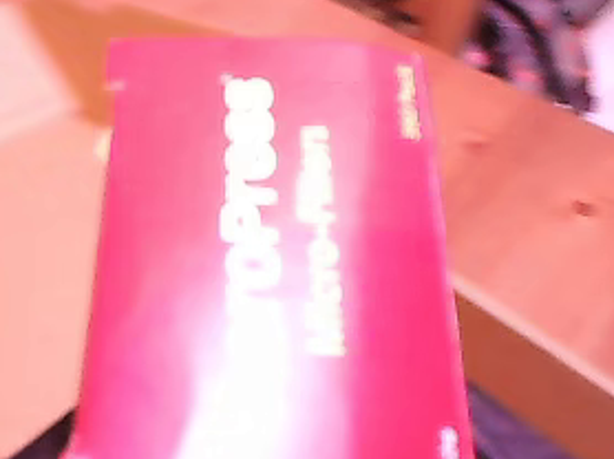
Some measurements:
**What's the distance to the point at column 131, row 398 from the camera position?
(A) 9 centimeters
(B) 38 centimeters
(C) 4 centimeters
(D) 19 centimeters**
(A)

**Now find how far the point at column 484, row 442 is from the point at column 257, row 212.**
3 centimeters.

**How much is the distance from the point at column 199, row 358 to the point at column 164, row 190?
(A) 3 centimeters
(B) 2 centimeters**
(B)

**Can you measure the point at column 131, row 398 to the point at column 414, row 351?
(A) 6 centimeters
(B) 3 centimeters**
(B)

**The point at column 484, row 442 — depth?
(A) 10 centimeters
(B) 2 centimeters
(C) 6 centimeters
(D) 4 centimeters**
(A)

